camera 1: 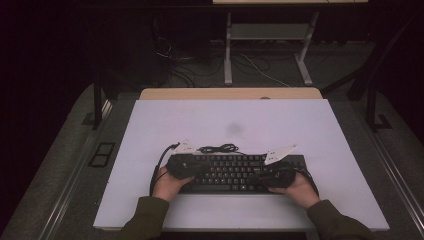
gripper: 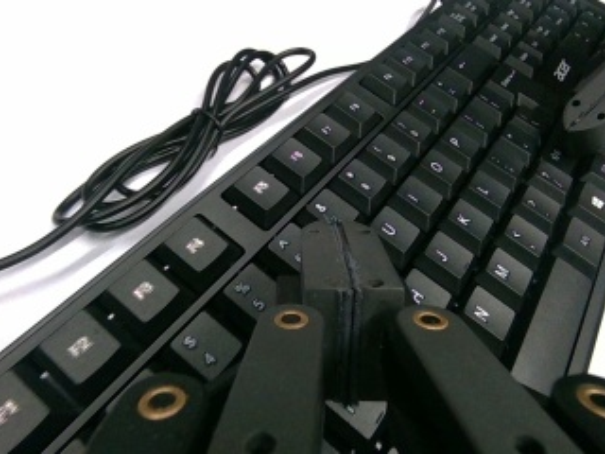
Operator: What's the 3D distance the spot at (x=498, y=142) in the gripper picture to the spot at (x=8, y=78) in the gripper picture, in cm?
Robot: 20.6
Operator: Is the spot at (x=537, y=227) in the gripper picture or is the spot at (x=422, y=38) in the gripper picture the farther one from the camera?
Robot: spot at (x=422, y=38) in the gripper picture
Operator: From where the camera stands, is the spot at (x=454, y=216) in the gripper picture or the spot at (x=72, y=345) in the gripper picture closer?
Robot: spot at (x=72, y=345) in the gripper picture
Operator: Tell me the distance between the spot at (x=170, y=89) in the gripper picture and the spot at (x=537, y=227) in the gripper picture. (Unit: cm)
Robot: 16.0
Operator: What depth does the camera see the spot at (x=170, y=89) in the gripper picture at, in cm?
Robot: 18.2
